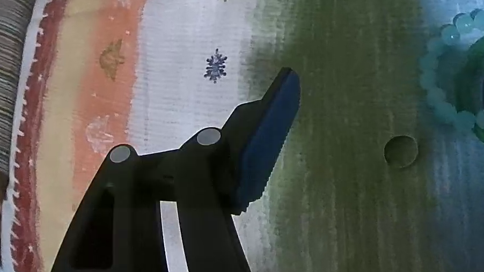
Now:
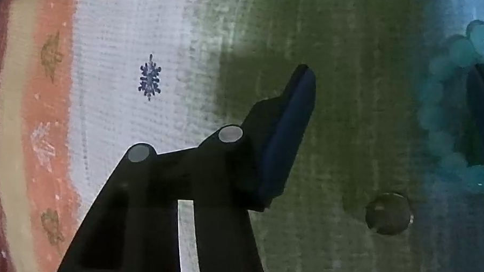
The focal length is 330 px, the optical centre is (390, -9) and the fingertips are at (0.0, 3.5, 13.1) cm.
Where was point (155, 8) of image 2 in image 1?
[219, 15]
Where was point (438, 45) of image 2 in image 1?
[433, 31]
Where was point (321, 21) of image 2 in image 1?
[350, 19]
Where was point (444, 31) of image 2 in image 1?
[437, 22]
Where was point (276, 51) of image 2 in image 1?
[317, 40]
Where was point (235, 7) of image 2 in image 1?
[284, 12]
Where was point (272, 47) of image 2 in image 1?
[315, 38]
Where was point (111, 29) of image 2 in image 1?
[177, 32]
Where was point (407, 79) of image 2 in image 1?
[412, 55]
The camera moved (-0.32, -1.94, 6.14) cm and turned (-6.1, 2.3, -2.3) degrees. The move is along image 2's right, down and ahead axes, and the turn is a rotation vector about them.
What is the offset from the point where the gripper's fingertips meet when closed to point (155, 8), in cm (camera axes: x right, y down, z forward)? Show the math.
Match in image 1: (219, 15)
Lens distortion: too large to triangulate
Estimated depth ~ 14.4 cm
Right of the camera ~ -12.6 cm
Down from the camera ~ 0.9 cm
From the fingertips = (right, down, depth) - fingertips = (-12.6, 0.9, 14.4) - (0.0, 3.5, 13.1) = (-12.6, -2.6, 1.3) cm
Is that point where the fingertips would close? no
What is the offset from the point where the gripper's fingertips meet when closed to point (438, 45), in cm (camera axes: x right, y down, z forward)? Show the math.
Match in image 1: (433, 31)
Lens distortion: small
Corrected for the turn = (433, 31) rotated by (6.1, -2.3, 2.3) degrees = (418, -3)
Disparity in y = -3 - 45 = -48 px
Pixels from centre = -3 - (-9) = 6 px
Depth = (focal length * move down - pixels from centre * move ahead) / disparity = (330 * (-1.94) - 6 * 6.14) / (-48) = (-640.2 - 36.84) / (-48) = -677.04 / (-48) = 14.1 cm
Right of the camera = (x - centre x) * depth / focal length = (438 - 390) * 14.1 / 330 = 2.1 cm
Down from the camera = (y - centre y) * depth / focal length = (45 - (-9)) * 14.1 / 330 = 2.3 cm
From the fingertips = (right, down, depth) - fingertips = (2.1, 2.3, 14.1) - (0.0, 3.5, 13.1) = (2.1, -1.2, 1.0) cm
Is that point where the fingertips would close? maybe
